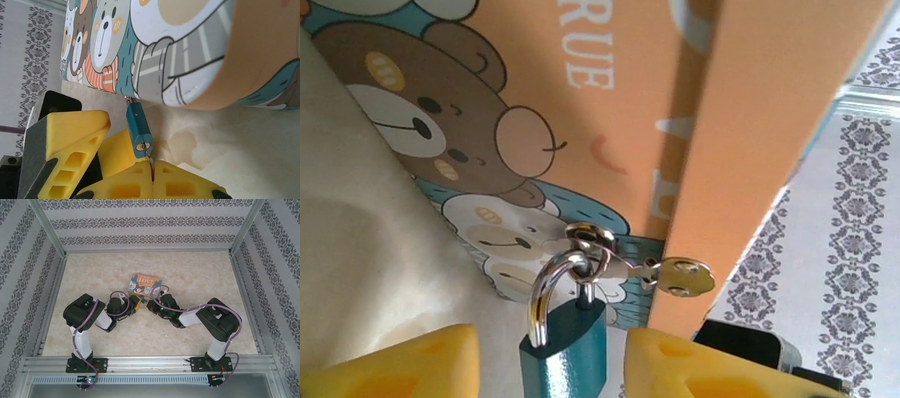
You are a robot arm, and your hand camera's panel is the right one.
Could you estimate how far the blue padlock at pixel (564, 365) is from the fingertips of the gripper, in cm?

0.9 centimeters

